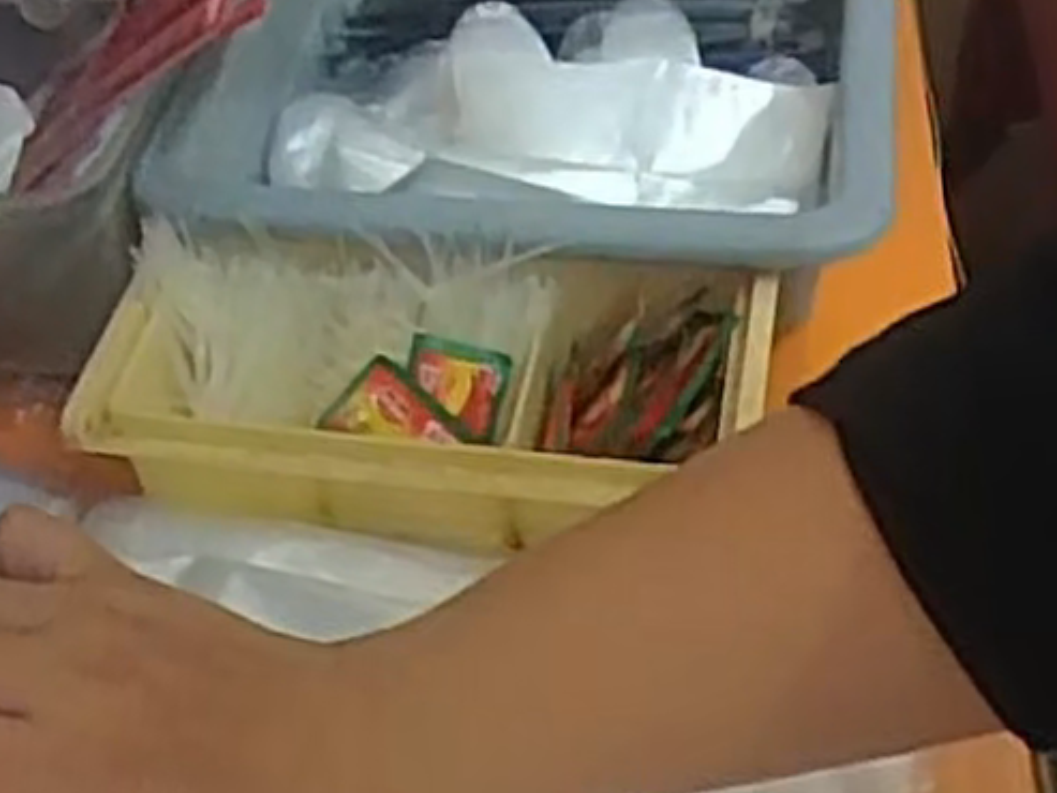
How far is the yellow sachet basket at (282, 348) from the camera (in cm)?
58.6
